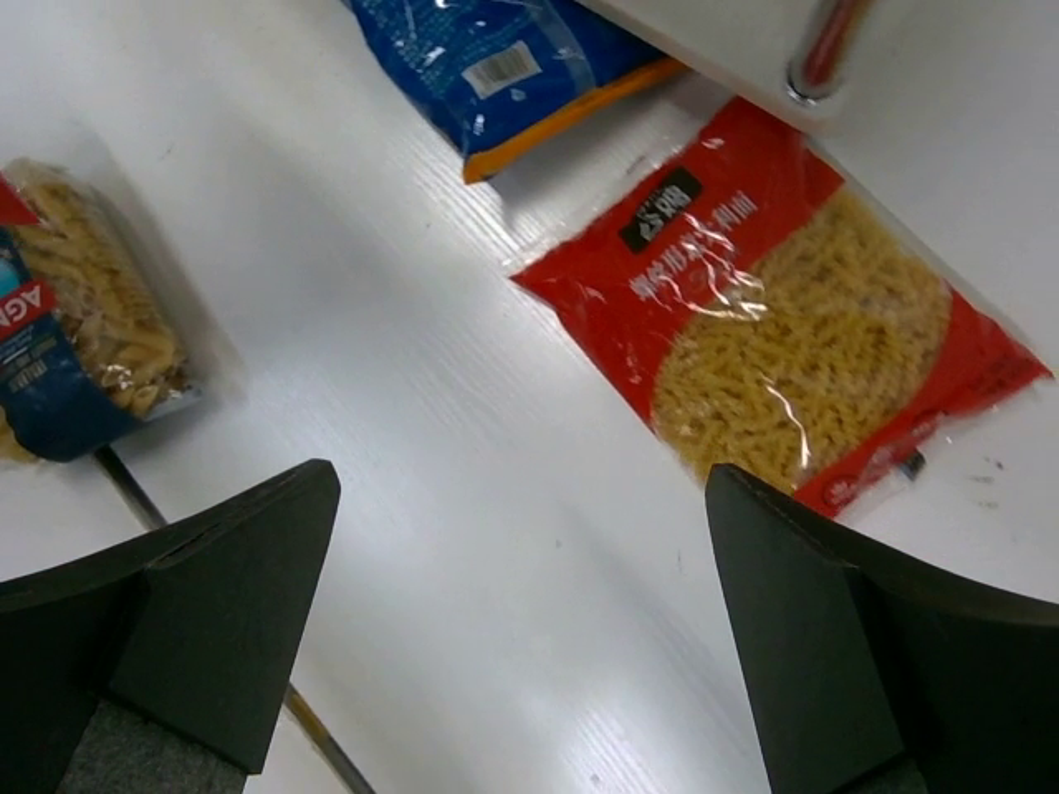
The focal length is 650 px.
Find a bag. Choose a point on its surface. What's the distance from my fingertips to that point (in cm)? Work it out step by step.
Where the fingertips would meet: pixel (518, 475), depth ~ 14.9 cm
Bag: pixel (763, 318), depth ~ 33.1 cm
Ahead = object depth - fingertip depth = 33.1 - 14.9 = 18.2 cm
Right of the fingertips ~ 11.8 cm
Down from the fingertips ~ -5.7 cm
Straight-line distance = sqrt(ahead**2 + right**2 + down**2) = sqrt(18.2**2 + 11.8**2 + (-5.7)**2) = 22.4 cm
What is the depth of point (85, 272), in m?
0.394
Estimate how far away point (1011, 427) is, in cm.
35.1
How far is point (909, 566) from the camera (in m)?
0.087
